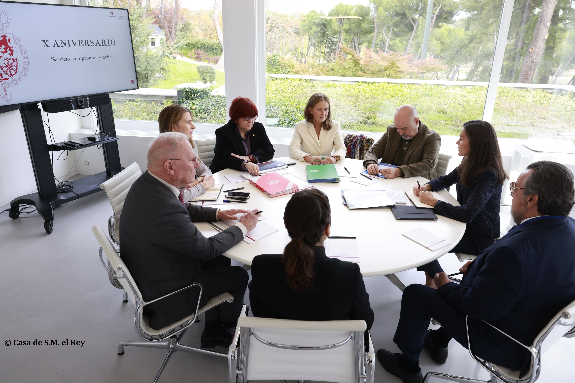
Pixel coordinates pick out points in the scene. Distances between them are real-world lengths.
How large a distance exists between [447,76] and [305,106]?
2273mm

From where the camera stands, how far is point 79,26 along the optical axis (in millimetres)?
4078

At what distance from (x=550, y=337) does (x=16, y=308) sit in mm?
3359

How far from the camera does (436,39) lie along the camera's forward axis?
4.71 metres

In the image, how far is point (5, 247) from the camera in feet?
11.8

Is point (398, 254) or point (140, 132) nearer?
point (398, 254)

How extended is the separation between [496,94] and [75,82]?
16.6ft

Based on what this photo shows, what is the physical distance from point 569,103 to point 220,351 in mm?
4953

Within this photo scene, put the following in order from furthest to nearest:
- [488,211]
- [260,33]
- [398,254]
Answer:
[260,33] → [488,211] → [398,254]

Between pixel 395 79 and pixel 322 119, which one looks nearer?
pixel 322 119

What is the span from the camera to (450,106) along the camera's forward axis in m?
4.97

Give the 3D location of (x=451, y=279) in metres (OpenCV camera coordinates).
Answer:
(1.01, 0.54, 2.28)

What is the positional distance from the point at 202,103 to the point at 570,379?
5036mm

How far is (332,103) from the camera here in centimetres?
527

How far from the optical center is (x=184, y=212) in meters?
1.89

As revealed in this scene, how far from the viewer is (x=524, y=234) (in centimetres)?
163

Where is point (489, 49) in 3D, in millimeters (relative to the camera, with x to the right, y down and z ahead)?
(2514, -1770, 4625)

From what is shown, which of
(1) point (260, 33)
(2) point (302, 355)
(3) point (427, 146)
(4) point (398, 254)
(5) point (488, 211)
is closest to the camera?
(2) point (302, 355)

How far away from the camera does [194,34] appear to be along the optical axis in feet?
17.0

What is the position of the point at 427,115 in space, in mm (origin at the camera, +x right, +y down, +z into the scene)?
(1903, -1039, 5055)

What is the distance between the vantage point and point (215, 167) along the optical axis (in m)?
3.54

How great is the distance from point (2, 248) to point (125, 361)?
2236 mm

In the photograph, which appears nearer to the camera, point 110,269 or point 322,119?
point 110,269
